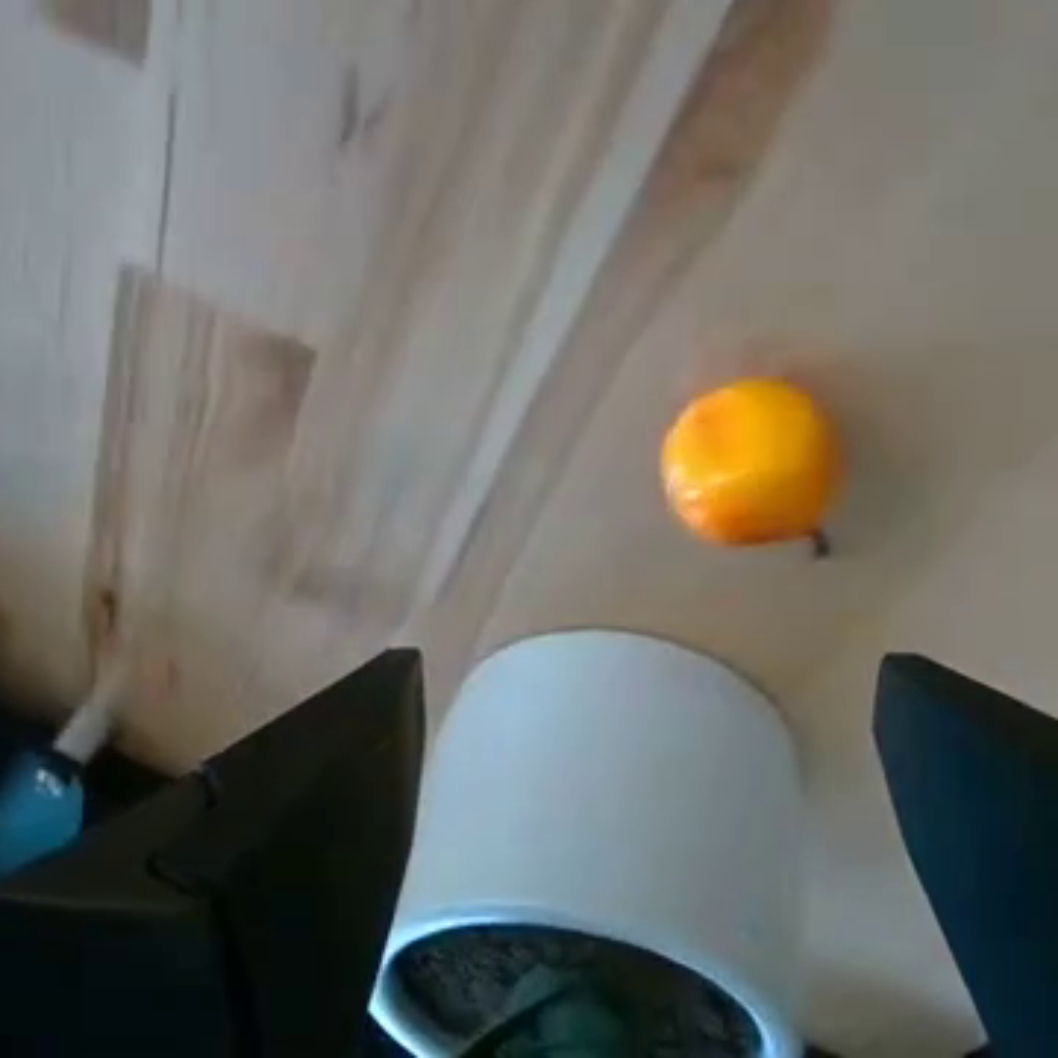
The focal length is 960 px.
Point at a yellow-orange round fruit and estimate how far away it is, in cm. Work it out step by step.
Location: (750, 445)
Edge pixels: (662, 462), (839, 462)
Size in the image = 839 - 662 = 177 px
Actual size ~ 3.1 cm
Depth = focal length * actual size / size in the image = 960 * 3.1 / 177 = 16.8 cm
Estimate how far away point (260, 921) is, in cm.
6.2
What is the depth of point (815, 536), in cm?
20.0
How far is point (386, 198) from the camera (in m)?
0.17
